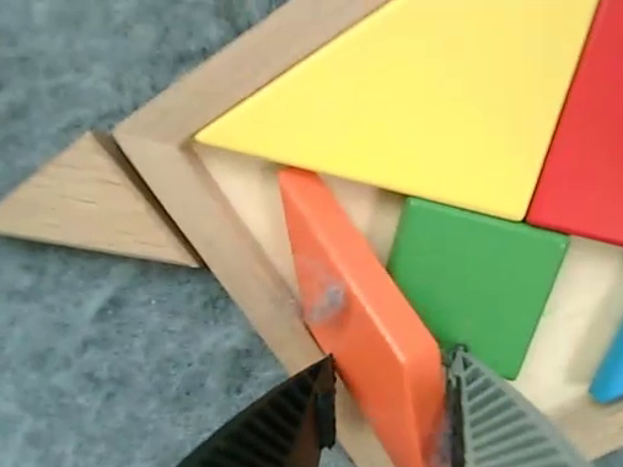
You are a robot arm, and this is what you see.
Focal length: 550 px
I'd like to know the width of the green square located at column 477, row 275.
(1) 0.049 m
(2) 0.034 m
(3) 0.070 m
2
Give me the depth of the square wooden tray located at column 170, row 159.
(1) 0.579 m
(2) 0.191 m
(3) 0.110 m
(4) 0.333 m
3
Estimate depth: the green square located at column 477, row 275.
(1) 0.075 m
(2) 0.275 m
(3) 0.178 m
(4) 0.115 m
4
